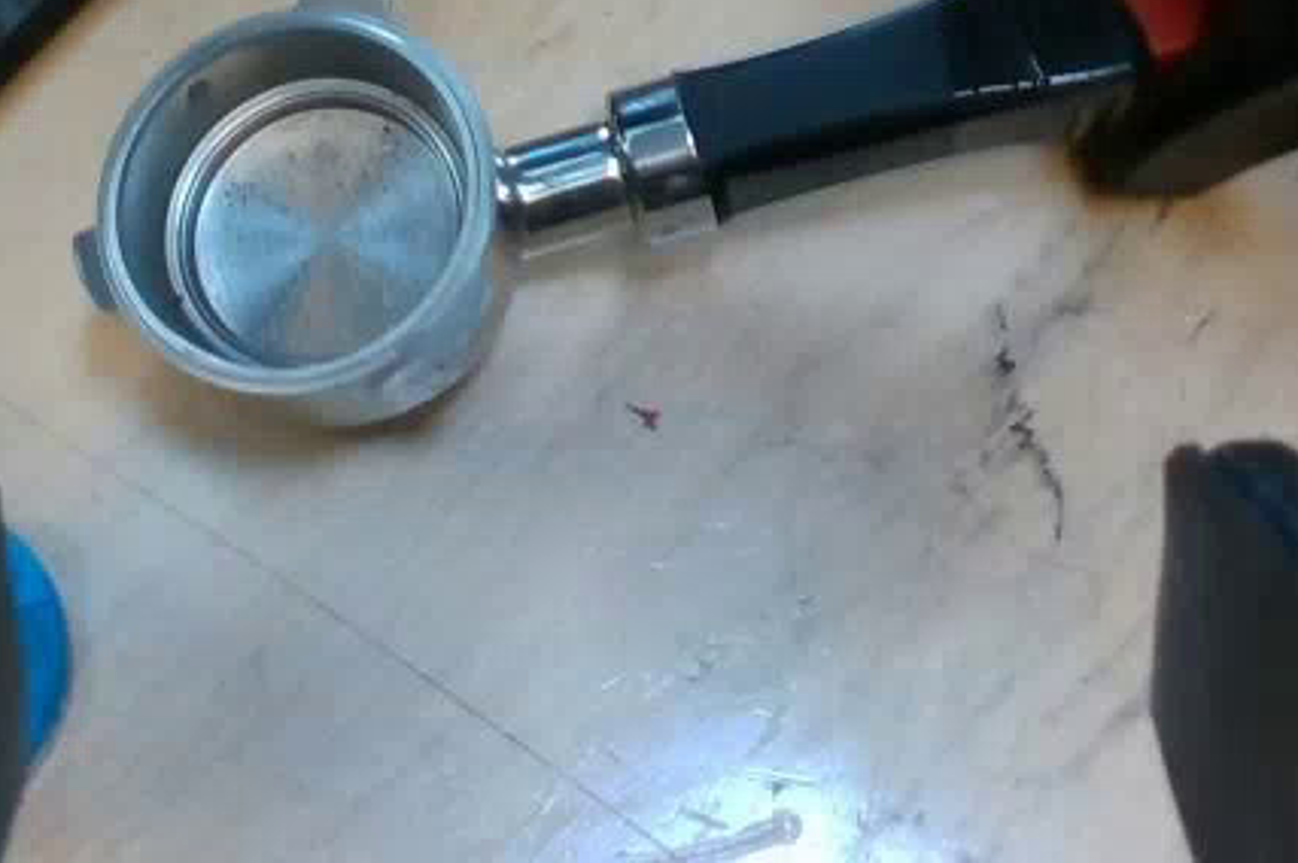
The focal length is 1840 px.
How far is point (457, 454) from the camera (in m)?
0.29
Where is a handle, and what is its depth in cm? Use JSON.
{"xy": [1004, 59], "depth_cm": 28.8}
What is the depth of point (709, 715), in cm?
27.5
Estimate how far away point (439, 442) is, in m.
0.29
